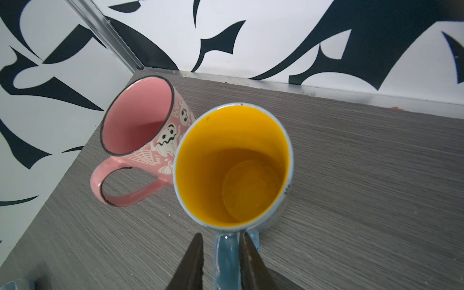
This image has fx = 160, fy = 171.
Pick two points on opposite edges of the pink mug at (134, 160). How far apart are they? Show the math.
Actual size: about 13.4 cm
Opposite edges: (118, 206), (164, 78)
Apparent size = sqrt((164 - 118)^2 + (206 - 78)^2) = 136 px
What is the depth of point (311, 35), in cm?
20.9
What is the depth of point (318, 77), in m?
0.251
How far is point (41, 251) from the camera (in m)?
0.283
